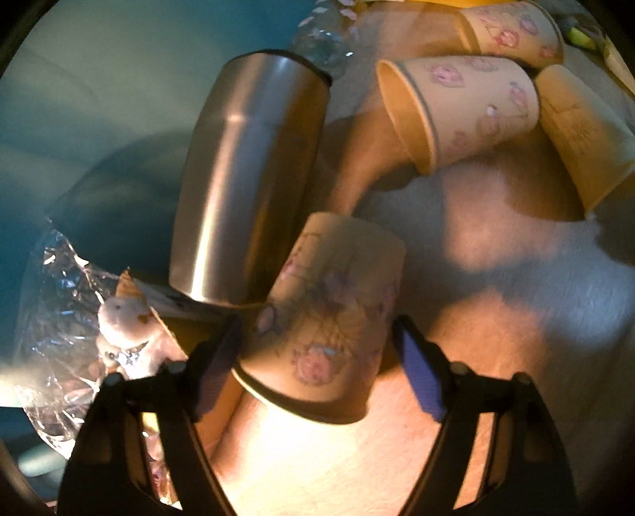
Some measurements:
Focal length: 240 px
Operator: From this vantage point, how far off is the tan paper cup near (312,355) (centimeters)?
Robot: 8.5 centimeters
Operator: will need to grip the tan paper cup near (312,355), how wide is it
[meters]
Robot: 0.056 meters
